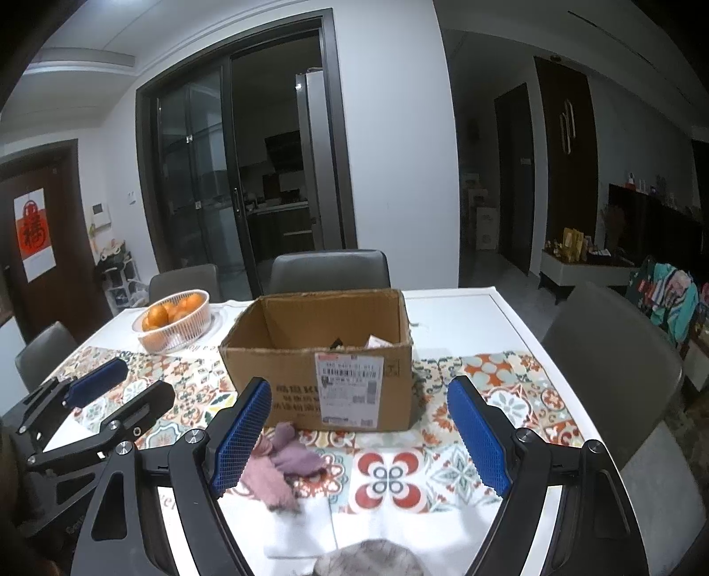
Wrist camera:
(1) So which is further, the spot at pixel <363, 243> or the open cardboard box at pixel <319, 377>?
Solution: the spot at pixel <363, 243>
(2) Is the spot at pixel <475, 182> at less than 5 metres from the camera?
Solution: yes
(3) Find how much deeper the spot at pixel <506, 232> is than the spot at pixel <208, 142> in this image. Roughly is fine.
Solution: 1.6 metres
(4) Of the spot at pixel <422, 89> and the spot at pixel <546, 109>, which lies nearer to the camera?
Solution: the spot at pixel <422, 89>
(5) Depth estimate for the spot at pixel <267, 192>, please. Roughly is fine.
Solution: 3.5 metres
(6) For the log: distance between the spot at pixel <267, 192> and the open cardboard box at pixel <319, 377>? Roughly is fine.
Solution: 3.8 metres
(7) Please give distance of the spot at pixel <475, 182> from the spot at pixel <363, 243>. Roughly is fine.
Solution: 2.6 metres
